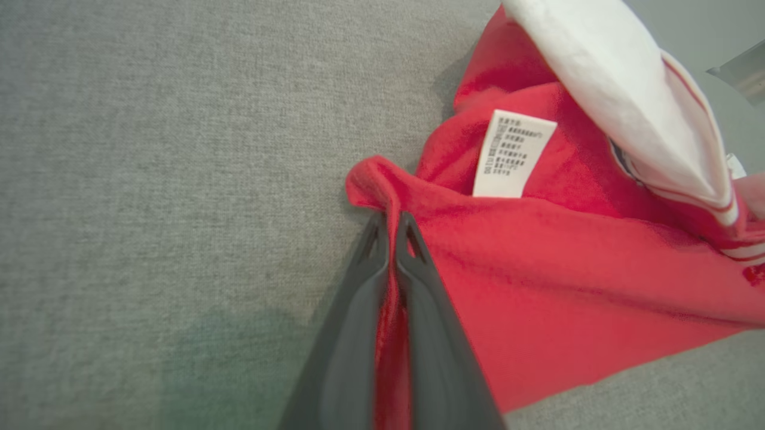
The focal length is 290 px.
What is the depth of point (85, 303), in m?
0.082
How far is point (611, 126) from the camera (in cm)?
12.1
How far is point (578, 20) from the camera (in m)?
0.118
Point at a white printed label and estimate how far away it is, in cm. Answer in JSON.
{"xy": [519, 133], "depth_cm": 10.4}
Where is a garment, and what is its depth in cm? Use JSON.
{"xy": [593, 288], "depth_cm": 12.3}
